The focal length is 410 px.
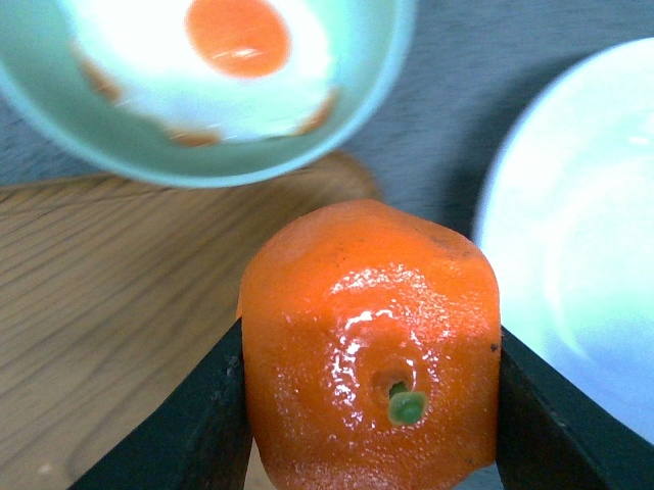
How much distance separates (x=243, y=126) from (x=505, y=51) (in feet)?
0.471

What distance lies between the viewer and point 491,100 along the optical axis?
0.202m

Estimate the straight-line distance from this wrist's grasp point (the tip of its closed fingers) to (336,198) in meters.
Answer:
0.084

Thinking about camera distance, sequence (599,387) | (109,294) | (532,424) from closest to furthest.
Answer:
(532,424)
(109,294)
(599,387)

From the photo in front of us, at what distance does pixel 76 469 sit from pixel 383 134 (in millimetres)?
185

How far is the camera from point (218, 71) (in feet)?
0.509

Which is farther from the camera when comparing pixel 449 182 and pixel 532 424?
pixel 449 182

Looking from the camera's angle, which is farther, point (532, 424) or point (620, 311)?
point (620, 311)

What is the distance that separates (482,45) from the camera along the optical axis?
20.4 centimetres

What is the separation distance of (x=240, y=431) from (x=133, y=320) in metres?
0.098

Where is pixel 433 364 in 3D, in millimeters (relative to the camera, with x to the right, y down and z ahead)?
(20, 22, 77)

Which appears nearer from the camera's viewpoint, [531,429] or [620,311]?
[531,429]

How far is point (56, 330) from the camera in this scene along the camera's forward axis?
0.494ft

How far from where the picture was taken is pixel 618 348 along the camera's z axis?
0.197 metres

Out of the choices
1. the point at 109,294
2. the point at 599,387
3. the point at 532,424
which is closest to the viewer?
the point at 532,424

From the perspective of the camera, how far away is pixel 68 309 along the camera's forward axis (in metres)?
0.152

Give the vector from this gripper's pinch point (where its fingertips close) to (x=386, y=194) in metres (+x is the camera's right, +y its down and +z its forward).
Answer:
(0.018, -0.044, 0.087)

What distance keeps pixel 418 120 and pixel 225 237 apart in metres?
0.106

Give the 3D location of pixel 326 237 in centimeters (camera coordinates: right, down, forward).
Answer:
(0.0, -0.3, 8.2)

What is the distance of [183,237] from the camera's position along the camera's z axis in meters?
0.161

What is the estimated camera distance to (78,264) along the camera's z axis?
0.154 m

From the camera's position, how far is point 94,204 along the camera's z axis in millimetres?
157

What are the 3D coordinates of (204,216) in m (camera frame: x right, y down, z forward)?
(-0.049, -0.014, 0.163)

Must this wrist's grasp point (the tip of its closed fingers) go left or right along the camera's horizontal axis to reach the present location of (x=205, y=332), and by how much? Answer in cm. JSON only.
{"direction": "left", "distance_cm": 5.8}

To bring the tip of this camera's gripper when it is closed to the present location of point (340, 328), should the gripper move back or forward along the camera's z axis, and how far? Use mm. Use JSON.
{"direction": "back", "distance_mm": 27}

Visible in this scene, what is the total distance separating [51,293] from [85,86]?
77 mm

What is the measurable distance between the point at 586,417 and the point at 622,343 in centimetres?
16.9
